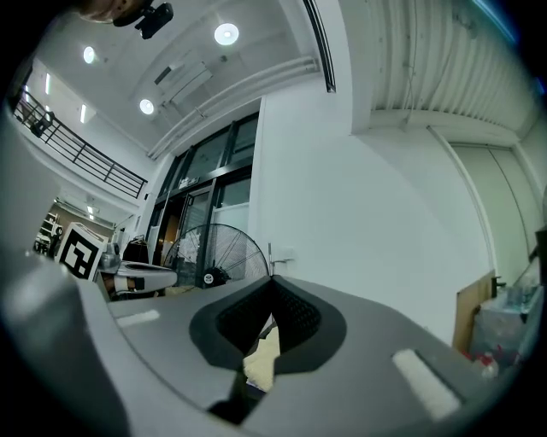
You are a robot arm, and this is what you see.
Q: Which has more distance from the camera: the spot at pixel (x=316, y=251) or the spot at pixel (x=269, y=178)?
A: Probably the spot at pixel (x=269, y=178).
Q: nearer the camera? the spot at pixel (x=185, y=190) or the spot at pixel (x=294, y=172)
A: Pretty sure it's the spot at pixel (x=294, y=172).
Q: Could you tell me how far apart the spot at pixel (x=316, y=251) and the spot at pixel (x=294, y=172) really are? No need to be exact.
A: Around 0.8m.
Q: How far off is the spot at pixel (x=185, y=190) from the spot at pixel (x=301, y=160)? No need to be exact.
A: Looks like 2.4m.
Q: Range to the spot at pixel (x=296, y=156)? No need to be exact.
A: The depth is 1.3m.
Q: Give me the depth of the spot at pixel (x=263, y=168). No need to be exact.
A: I'd say 1.4m.
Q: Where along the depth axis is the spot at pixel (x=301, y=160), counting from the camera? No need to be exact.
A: 1.2m, roughly.
